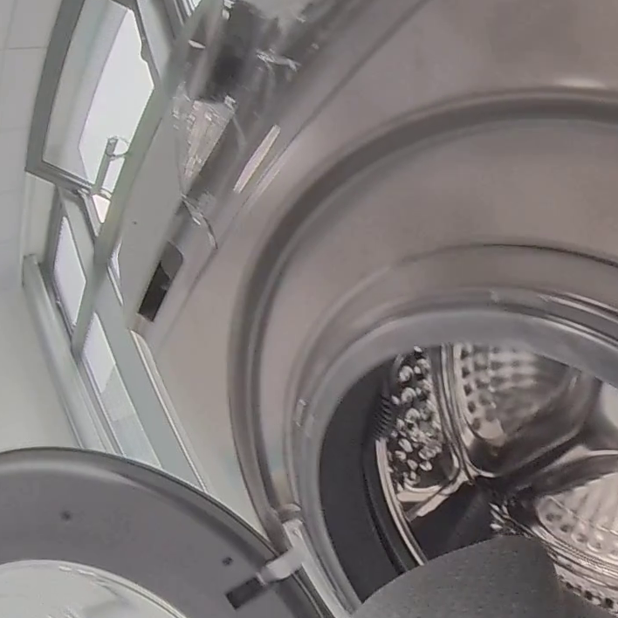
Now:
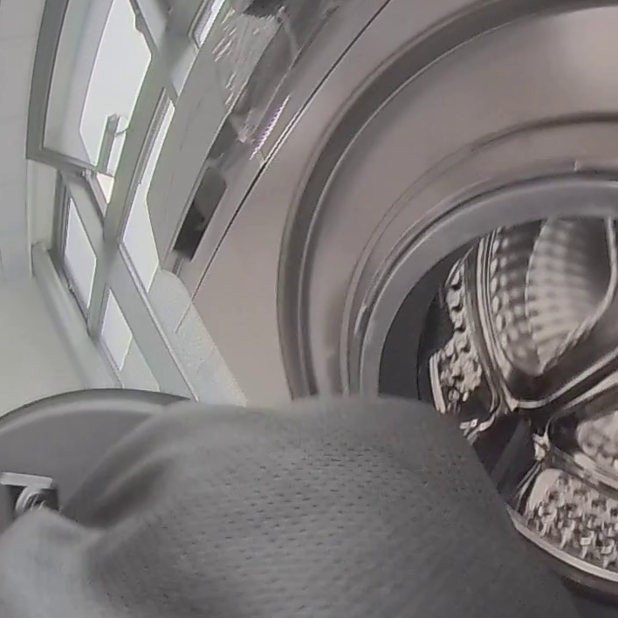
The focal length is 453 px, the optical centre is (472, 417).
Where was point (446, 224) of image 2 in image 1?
[375, 337]
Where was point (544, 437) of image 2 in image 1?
[502, 508]
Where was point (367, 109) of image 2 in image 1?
[306, 211]
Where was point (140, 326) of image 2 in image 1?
[122, 353]
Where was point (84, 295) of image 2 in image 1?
[70, 313]
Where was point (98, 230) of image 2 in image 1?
[89, 250]
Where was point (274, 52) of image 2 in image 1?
[225, 142]
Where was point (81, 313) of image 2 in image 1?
[66, 331]
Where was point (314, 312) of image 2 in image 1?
[262, 394]
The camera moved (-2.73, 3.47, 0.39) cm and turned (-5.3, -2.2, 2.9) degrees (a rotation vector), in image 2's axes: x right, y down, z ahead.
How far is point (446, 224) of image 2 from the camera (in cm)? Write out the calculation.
In image 1: (375, 337)
Lens distortion: too large to triangulate
Estimated depth ≈ 19.9 cm
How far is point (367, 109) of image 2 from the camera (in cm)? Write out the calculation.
In image 1: (306, 211)
Lens distortion: too large to triangulate
Estimated depth ≈ 19.0 cm
